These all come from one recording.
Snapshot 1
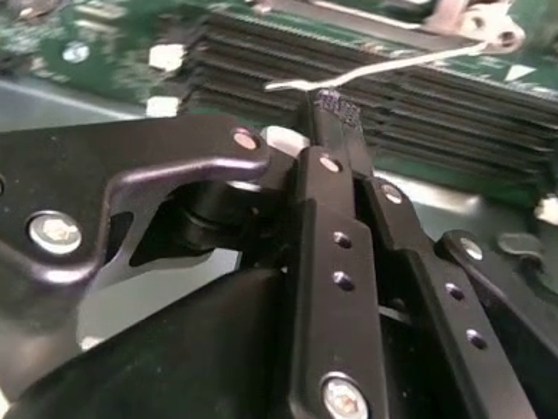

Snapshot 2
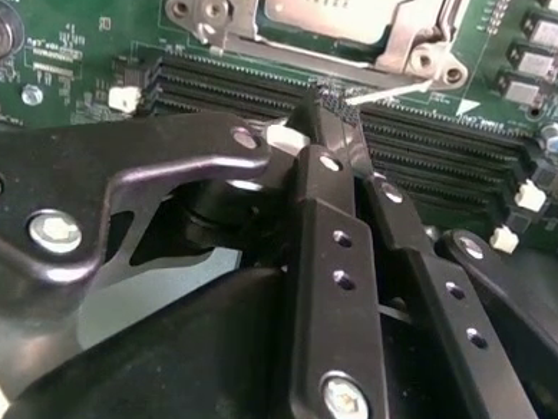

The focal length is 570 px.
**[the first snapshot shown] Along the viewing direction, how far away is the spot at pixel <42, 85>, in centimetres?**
It's 22.0 centimeters away.

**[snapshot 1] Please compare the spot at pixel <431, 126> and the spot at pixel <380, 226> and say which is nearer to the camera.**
Closer: the spot at pixel <380, 226>

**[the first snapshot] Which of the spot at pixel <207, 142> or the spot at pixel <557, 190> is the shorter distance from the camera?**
The spot at pixel <207, 142> is the nearer one.

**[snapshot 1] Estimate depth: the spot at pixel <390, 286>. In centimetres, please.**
Roughly 10.6 centimeters.

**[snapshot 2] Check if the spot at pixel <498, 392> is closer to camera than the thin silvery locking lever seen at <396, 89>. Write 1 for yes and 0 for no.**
1

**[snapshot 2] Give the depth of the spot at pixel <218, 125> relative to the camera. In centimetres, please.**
Roughly 11.6 centimeters from the viewpoint.

